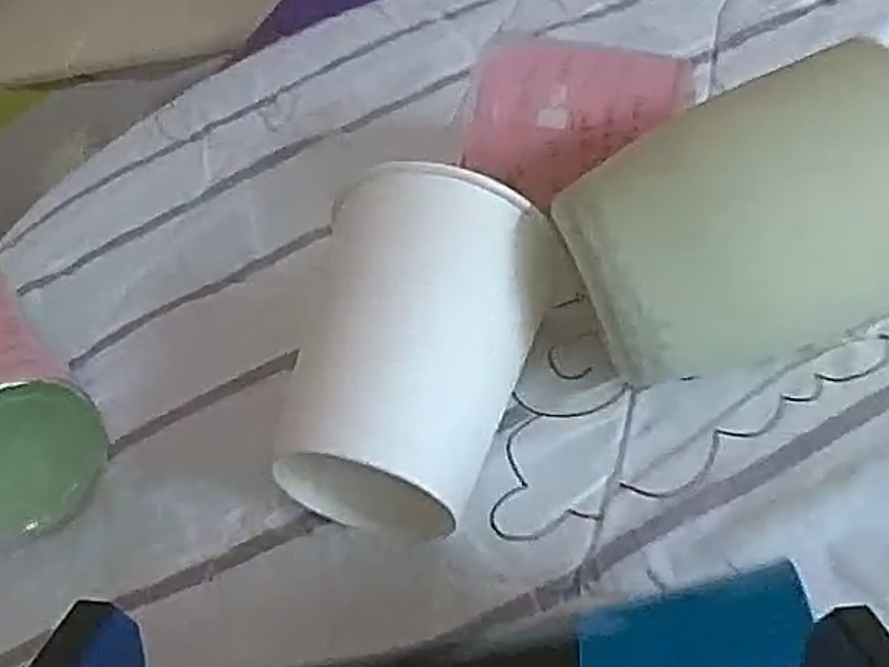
Ignore everything else; how wide is the white cup (m)? Number only. Answer: 0.056
What is the distance between the camera and the white cup (m)? Number only. Answer: 0.252
From the image, estimate how long the white cup really is. I need it in m. Number only. Answer: 0.102
